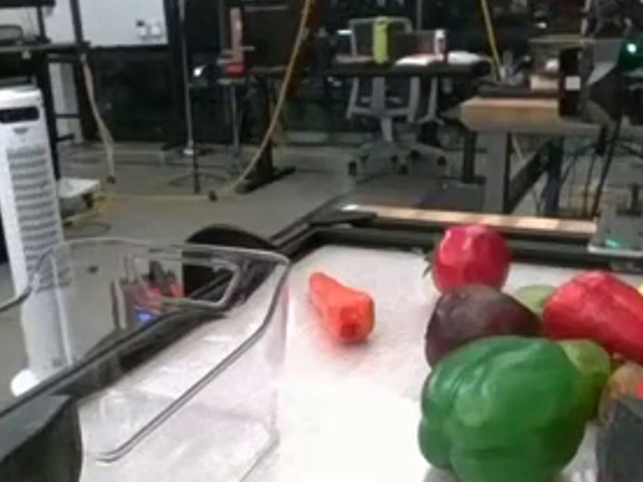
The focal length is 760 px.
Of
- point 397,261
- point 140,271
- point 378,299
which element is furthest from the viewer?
point 397,261

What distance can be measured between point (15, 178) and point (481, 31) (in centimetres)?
316.8

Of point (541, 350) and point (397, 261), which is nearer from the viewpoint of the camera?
point (541, 350)

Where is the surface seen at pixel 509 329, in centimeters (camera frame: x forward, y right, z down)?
(48.0, 11.7, 5.6)

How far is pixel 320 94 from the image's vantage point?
17.054ft

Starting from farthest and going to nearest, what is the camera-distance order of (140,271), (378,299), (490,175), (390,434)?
(490,175)
(378,299)
(140,271)
(390,434)

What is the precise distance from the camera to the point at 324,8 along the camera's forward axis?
188.42 inches

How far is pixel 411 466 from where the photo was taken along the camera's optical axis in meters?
0.417

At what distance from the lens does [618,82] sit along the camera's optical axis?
0.549 m

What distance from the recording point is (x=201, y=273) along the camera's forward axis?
493mm

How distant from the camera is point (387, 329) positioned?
1.982 ft

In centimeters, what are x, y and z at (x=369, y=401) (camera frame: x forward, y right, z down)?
(49.2, 3.1, 10.6)

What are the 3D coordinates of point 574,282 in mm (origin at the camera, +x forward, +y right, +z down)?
(524, 171, 30)

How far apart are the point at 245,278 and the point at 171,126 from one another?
521.3cm

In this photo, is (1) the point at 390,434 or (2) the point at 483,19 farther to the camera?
(2) the point at 483,19

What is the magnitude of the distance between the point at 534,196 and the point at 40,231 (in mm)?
1796

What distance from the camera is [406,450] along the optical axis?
43.4 centimetres

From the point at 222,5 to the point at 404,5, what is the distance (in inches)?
43.81

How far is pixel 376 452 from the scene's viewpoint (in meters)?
0.431

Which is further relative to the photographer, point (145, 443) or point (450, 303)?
point (450, 303)

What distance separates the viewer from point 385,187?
5096 mm

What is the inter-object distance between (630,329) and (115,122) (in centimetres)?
550.1

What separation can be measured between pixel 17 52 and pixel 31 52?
84 mm
